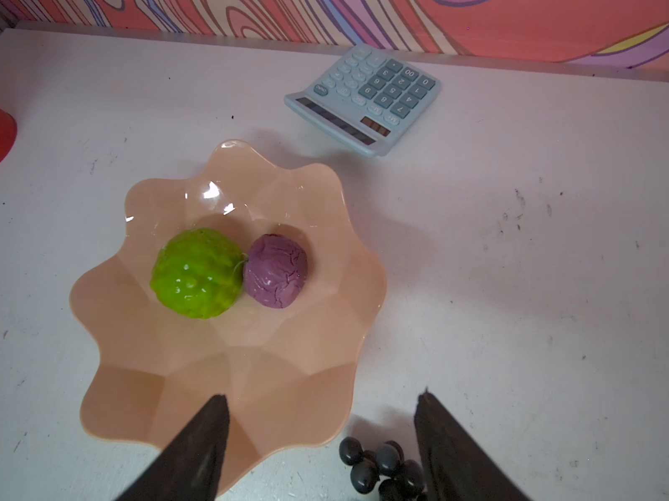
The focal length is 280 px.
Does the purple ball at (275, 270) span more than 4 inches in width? no
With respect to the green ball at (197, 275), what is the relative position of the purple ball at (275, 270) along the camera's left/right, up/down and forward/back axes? 2.3 inches to the right, 0.1 inches up, 0.3 inches forward
